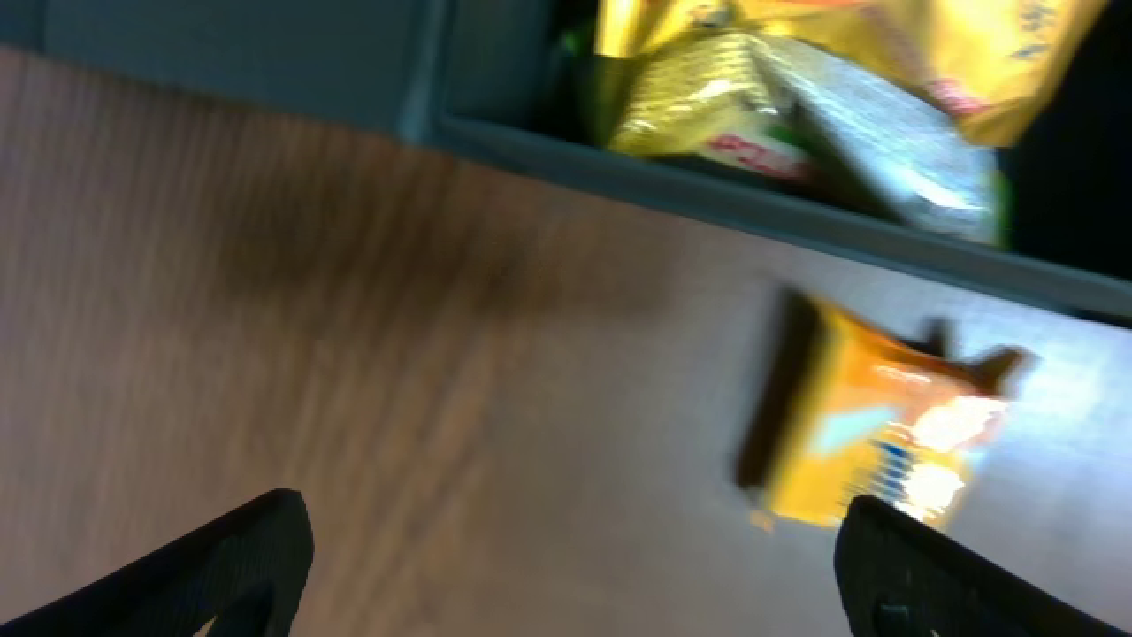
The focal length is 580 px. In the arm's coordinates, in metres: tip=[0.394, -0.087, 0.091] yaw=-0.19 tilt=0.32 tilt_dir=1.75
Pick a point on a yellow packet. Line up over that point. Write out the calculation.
Yellow packet: pixel (980, 53)
Where the gripper would land: (602, 375)
Error right in the image ≈ 0.088 m
Error up in the image ≈ 0.090 m
Image right, in the arm's axes = (cos(yaw), sin(yaw)) = (cos(-0.19), sin(-0.19)) = (0.982, -0.189)
Image up, in the arm's axes = (-sin(yaw), cos(yaw)) = (0.189, 0.982)
Move = error right × image right + error up × image up = 0.088 × (0.982, -0.189) + 0.090 × (0.189, 0.982) = (0.103, 0.072) m
Goal = tip + move = (0.394, -0.087) + (0.103, 0.072) = (0.497, -0.015) m
Distance to move = √(0.103² + 0.072²) = 0.126 m
Already lined up (within 0.02 m)? 0.126 ≥ 0.02, so no
